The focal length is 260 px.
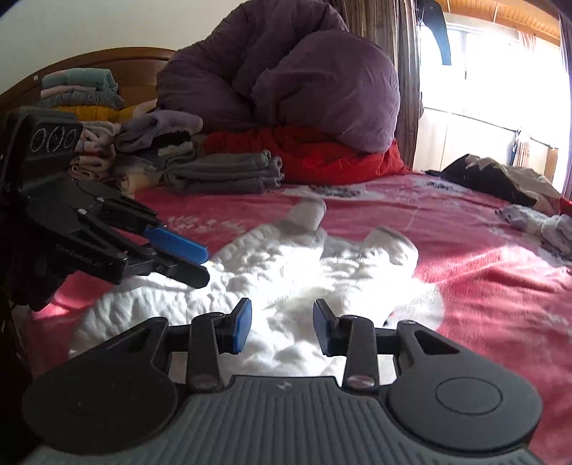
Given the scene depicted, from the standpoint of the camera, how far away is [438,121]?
2668 millimetres

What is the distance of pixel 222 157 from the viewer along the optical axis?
2.030 feet

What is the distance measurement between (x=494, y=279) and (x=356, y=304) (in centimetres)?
24.4

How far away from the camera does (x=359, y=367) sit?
0.205 ft

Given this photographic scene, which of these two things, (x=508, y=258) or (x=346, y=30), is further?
(x=346, y=30)

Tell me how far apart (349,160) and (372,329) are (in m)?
0.667

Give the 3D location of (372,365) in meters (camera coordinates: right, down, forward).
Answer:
(0.024, 0.033, 0.063)

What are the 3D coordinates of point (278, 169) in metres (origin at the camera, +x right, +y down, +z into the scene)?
(-0.007, -0.155, 0.559)

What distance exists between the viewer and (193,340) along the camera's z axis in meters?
0.075

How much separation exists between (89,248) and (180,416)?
0.125 m

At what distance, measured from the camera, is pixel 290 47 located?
2.161 ft

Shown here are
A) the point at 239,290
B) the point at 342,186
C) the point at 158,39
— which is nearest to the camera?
the point at 239,290

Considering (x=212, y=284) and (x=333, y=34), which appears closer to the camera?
(x=212, y=284)

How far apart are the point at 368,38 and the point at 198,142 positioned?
6.415 ft

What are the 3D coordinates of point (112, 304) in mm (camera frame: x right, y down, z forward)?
(-122, 46, 160)

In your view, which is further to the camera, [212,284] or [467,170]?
[467,170]

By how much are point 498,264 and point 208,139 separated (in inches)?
29.58

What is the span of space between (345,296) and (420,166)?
134.64 inches

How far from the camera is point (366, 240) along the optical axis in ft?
1.014

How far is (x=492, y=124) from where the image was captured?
2255 mm

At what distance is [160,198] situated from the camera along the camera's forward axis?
0.515 meters

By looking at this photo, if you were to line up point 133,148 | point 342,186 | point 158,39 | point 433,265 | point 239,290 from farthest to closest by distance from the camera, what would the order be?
point 158,39 > point 342,186 > point 133,148 > point 433,265 > point 239,290

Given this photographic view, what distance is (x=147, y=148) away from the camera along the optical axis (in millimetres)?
552
